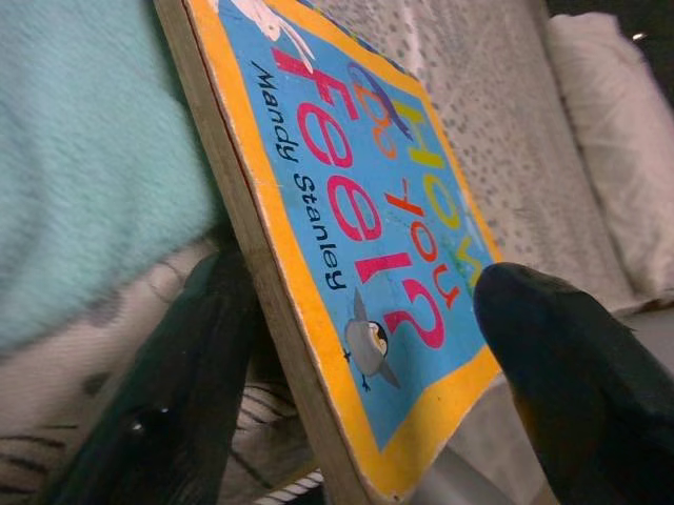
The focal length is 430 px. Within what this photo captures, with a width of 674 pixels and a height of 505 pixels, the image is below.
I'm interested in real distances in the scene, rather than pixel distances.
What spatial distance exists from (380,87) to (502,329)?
0.133 m

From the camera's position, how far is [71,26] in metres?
0.086

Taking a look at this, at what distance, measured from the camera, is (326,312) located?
0.302 feet

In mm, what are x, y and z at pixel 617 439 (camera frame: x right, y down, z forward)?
(39, 26, 60)

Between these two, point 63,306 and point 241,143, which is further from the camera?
point 241,143

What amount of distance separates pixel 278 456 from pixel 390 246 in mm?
67

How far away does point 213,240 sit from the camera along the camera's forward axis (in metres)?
0.102

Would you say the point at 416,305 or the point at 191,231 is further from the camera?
the point at 416,305

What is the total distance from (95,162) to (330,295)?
0.178 feet

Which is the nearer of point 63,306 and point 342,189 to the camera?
point 63,306

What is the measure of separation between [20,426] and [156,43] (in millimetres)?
85

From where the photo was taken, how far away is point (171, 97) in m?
0.097

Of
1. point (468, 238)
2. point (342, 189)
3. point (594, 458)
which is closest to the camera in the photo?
point (594, 458)

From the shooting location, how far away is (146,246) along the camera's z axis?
8.7 cm

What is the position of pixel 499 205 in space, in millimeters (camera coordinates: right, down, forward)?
(116, -36, 319)

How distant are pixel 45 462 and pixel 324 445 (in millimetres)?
48

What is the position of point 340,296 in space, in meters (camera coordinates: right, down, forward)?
(-0.001, 0.010, 0.099)

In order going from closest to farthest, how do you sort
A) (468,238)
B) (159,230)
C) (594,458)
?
(594,458), (159,230), (468,238)

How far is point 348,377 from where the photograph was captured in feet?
0.290

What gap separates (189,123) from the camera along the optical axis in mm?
99

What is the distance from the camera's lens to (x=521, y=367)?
8.5cm

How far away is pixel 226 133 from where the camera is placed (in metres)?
0.094

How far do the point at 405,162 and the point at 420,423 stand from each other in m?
0.107
